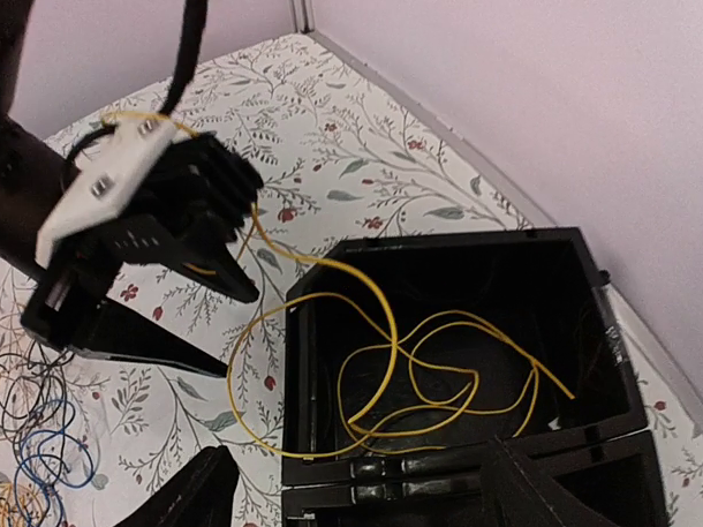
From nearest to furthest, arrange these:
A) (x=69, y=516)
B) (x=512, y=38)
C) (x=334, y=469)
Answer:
(x=334, y=469) < (x=69, y=516) < (x=512, y=38)

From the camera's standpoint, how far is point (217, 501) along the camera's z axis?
0.086m

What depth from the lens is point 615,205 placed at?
256 millimetres

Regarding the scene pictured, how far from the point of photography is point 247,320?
10.72 inches

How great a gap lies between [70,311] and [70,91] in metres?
0.599

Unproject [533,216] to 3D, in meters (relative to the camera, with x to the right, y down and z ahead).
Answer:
(0.162, -0.042, 0.324)

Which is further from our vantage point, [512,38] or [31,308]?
[512,38]

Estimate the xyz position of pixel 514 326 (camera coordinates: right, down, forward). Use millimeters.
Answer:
(112, 43, 251)

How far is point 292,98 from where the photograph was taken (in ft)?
1.444

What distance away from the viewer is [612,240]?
273 millimetres

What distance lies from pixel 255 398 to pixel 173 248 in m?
0.171

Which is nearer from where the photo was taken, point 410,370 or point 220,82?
point 410,370

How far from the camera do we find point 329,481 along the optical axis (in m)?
0.150

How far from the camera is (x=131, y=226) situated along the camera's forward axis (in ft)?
0.300

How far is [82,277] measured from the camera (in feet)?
0.413

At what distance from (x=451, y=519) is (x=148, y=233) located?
8.20 inches

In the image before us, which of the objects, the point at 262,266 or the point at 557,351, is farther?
the point at 262,266

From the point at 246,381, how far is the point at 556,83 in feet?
1.039

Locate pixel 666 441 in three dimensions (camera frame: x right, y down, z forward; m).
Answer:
(0.219, 0.123, 0.192)

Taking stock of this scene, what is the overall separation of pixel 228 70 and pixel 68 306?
19.32 inches

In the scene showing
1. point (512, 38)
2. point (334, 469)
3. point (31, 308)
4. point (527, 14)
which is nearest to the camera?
point (31, 308)

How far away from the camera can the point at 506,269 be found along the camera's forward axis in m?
0.220

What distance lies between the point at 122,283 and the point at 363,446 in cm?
23.8
